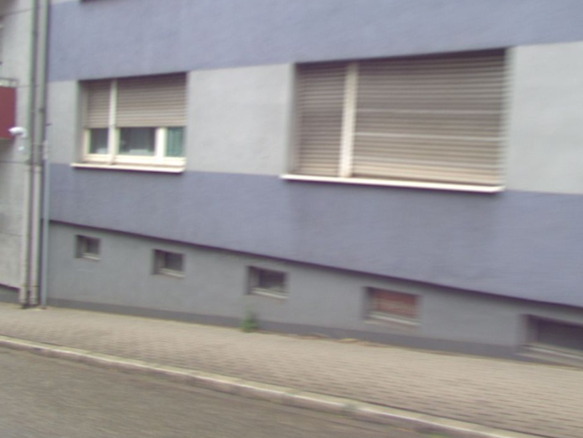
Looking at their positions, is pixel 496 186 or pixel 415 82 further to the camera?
pixel 415 82

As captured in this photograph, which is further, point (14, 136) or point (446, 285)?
point (14, 136)

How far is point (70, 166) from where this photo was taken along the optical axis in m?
11.8

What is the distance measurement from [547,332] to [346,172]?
9.65ft

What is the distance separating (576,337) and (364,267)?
2444mm

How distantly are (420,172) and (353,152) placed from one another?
974 millimetres

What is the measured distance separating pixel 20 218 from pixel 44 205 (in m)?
1.04

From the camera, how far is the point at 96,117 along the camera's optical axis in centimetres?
1163

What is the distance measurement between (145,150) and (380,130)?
4.86m

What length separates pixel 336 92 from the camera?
8169 mm

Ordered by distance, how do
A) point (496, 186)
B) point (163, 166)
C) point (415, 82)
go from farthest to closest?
point (163, 166), point (415, 82), point (496, 186)

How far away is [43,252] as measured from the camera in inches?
475

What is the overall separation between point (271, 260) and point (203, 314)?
152 cm

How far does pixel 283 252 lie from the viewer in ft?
27.9

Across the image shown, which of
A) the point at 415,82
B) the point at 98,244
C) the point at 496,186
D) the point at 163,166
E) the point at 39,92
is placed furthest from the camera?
the point at 39,92

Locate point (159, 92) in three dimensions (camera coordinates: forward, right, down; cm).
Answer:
(1052, -203, -192)

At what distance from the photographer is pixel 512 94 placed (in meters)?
6.55

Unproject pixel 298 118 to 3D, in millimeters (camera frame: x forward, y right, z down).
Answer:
(8625, 109, -1260)

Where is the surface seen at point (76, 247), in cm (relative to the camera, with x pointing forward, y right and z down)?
(1196, -376, 49)

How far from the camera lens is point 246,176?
8.99 meters

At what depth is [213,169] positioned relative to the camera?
9425 mm

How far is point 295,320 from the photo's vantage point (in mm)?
8509

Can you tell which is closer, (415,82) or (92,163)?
(415,82)
